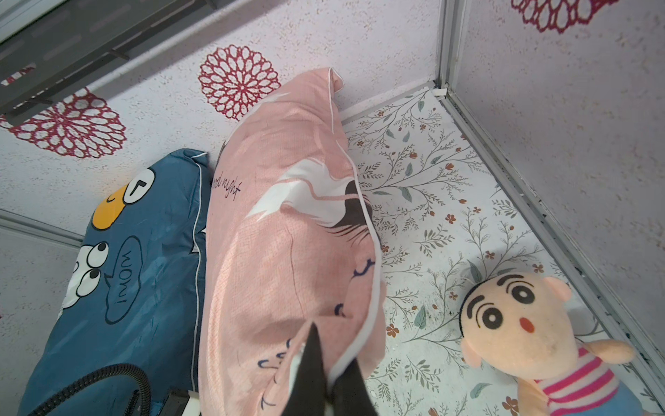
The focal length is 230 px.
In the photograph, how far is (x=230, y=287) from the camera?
0.618 feet

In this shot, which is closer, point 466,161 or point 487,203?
point 487,203

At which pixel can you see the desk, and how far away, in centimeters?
(431,224), 43.5 centimeters

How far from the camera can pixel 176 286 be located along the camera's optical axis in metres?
0.467

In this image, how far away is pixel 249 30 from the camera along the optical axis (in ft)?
1.438

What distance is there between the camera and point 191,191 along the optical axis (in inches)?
22.32

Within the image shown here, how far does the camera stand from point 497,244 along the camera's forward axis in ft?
1.279

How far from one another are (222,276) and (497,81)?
54.8 cm

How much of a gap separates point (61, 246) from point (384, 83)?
1.075 meters

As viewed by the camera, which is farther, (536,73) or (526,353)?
(536,73)

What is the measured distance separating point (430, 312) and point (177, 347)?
0.447 meters

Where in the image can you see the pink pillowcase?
[286,253]

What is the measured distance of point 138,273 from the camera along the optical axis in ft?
1.616

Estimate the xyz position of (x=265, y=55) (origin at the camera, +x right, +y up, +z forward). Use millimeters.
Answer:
(-139, 293, 477)

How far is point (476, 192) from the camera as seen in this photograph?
1.424 feet

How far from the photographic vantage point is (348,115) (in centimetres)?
61.1

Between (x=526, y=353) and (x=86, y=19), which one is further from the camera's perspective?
(x=86, y=19)

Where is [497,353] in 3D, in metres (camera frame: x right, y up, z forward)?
(0.188, -0.155, 0.273)

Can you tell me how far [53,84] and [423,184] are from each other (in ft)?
2.003
